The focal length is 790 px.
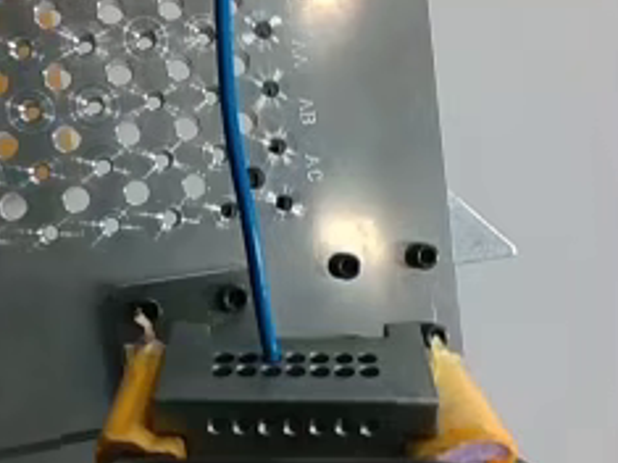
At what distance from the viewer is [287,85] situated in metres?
0.28

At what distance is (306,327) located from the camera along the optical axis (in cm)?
28.3

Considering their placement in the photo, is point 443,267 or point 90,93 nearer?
point 90,93

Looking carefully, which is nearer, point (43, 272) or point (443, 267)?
point (43, 272)

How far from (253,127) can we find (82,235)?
0.229 feet

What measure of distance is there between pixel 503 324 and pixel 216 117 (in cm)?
15.6

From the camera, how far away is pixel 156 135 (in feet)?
0.88

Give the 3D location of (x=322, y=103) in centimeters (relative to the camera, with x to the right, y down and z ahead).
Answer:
(0.5, -4.5, 28.4)

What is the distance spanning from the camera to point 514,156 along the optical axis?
338 mm

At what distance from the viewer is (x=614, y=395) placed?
35.7cm

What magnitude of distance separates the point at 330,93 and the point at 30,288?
0.12 metres

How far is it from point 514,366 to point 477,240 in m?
0.07

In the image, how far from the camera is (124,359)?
266 millimetres

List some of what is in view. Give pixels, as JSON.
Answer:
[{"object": "black connector", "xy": [290, 388]}, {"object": "blue cable", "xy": [237, 148]}]

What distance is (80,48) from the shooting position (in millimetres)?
265

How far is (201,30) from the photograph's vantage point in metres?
0.27

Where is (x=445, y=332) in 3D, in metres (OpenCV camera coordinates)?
(0.050, 0.037, 0.292)

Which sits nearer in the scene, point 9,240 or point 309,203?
point 9,240
